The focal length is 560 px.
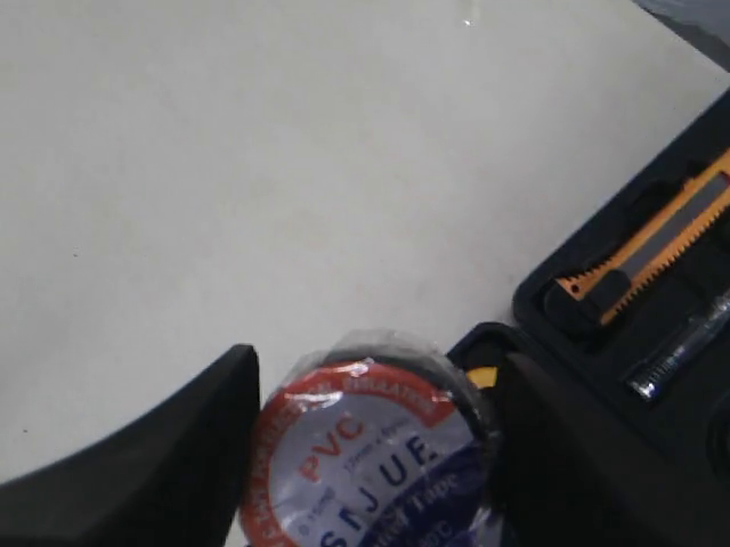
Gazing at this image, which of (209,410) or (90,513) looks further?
(209,410)

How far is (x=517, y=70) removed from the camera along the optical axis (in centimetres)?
37.9

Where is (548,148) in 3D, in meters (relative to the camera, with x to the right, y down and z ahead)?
(0.117, -0.064, 0.359)

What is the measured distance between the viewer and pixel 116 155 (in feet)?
1.251

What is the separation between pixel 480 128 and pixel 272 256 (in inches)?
6.24

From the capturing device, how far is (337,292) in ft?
1.115

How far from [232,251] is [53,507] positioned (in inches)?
11.57

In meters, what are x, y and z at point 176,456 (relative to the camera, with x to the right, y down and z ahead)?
(-0.026, 0.029, 0.078)

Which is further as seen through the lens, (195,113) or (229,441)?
(195,113)

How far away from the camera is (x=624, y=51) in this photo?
14.88 inches

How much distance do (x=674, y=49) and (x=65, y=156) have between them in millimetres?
413

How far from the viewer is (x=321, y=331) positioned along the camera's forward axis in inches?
13.12

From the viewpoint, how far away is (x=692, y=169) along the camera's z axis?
33.1 centimetres

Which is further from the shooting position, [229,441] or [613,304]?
[613,304]

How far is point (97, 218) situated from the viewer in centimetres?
36.8

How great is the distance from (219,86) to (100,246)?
0.440 feet

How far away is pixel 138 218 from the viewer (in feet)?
1.201
